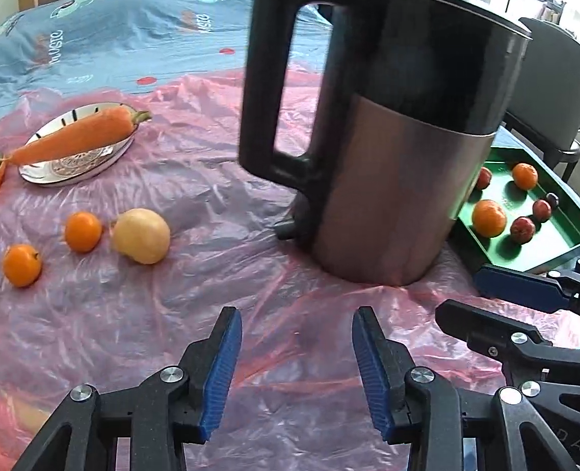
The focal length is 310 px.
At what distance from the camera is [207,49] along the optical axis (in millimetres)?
693

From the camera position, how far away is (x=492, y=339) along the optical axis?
0.107m

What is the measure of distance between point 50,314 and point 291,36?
273mm

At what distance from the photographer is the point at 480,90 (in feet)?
0.463

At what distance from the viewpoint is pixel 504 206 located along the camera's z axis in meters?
0.363

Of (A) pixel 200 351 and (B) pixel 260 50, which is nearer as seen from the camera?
(A) pixel 200 351

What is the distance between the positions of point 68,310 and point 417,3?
0.321 meters

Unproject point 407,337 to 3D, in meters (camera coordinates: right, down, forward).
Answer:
(0.087, 0.076, 0.211)

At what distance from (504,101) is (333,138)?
0.123 metres

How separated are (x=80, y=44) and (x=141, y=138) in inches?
29.91

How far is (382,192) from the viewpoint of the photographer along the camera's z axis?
8.01 inches

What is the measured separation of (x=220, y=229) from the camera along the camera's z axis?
0.278 meters

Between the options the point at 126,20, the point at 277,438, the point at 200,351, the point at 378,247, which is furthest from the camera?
the point at 126,20

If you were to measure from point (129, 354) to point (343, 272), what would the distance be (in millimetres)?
186

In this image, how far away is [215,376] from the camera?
8.4cm

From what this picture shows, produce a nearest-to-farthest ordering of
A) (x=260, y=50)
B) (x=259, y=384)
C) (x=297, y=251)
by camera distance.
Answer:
(x=260, y=50), (x=259, y=384), (x=297, y=251)

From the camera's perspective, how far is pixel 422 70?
14.1 centimetres

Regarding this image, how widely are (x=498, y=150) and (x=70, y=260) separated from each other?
61.0cm

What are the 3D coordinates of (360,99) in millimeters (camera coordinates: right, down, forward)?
(42, -82, 173)

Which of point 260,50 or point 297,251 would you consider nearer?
point 260,50

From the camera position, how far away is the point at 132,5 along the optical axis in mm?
737

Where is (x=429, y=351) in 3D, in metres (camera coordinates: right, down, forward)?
(0.103, 0.085, 0.203)

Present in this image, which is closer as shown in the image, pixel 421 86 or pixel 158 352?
pixel 421 86
